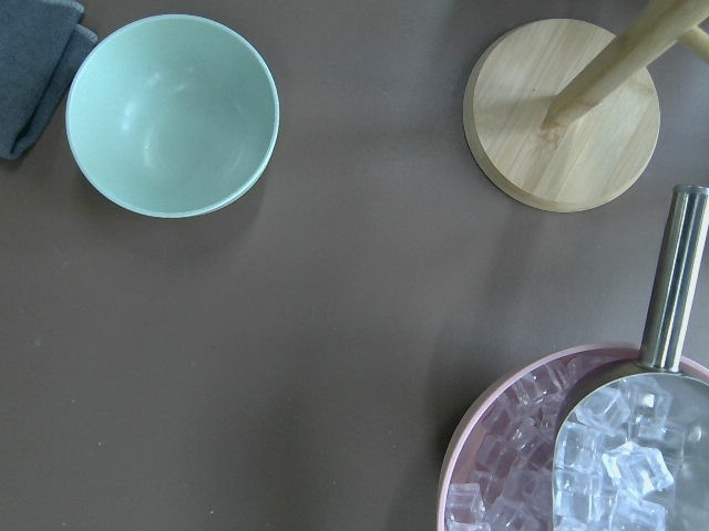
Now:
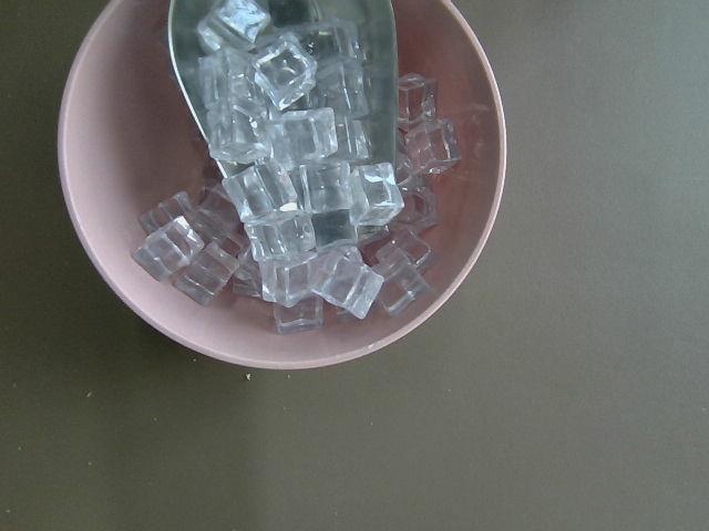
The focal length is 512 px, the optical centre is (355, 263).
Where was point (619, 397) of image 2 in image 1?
out of view
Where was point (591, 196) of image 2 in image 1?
out of view
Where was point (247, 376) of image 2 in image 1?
out of view
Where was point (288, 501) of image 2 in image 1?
out of view
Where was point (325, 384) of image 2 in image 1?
out of view
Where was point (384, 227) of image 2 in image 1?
out of view
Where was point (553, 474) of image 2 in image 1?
out of view
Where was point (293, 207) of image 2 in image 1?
out of view
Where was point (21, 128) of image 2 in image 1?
[334, 357]
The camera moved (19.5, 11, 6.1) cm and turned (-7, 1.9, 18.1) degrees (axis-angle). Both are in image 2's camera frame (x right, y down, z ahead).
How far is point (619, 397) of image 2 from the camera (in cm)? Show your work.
In image 1: out of view, so can't triangulate
Depth by eye ≈ 33.9 cm
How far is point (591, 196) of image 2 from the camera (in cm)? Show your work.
In image 1: out of view, so can't triangulate
Depth by eye ≈ 33.7 cm
